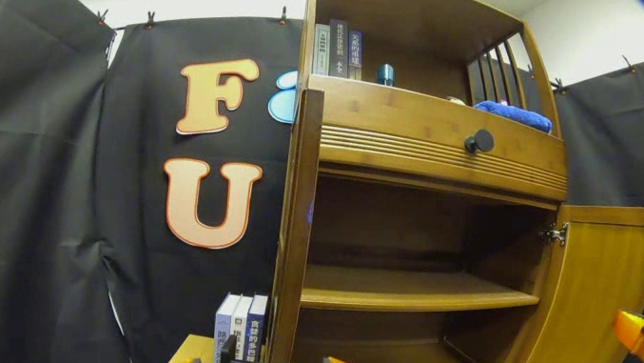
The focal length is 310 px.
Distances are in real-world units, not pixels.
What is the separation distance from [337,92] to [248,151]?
59.5cm

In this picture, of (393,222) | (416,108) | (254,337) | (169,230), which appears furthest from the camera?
(169,230)

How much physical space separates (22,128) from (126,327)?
2.789 feet

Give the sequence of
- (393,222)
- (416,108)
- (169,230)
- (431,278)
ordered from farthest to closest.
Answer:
(169,230), (393,222), (431,278), (416,108)

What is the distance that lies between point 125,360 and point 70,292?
1.260ft

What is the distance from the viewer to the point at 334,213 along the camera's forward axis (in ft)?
2.59

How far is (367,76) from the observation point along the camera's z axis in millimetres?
871

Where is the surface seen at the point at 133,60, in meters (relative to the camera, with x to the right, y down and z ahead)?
(-0.699, -0.568, 0.944)

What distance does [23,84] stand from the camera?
0.50 metres

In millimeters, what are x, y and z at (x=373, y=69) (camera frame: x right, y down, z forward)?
(169, -391, 877)

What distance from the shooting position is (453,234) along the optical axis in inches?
33.15

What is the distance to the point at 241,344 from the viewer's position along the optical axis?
0.58 meters

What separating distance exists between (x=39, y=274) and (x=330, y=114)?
87.7 centimetres

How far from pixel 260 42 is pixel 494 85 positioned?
0.83 metres

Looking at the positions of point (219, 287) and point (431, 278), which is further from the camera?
point (219, 287)

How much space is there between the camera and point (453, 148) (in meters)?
0.47

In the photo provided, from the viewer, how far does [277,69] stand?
102.9 cm

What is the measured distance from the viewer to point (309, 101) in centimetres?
16.2

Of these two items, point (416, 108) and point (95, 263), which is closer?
point (416, 108)

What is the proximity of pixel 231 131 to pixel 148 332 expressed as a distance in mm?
916

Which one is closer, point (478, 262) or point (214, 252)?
point (478, 262)

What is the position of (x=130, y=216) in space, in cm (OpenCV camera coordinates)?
(-65.0, 12.6, 88.9)

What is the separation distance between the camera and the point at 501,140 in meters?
0.49
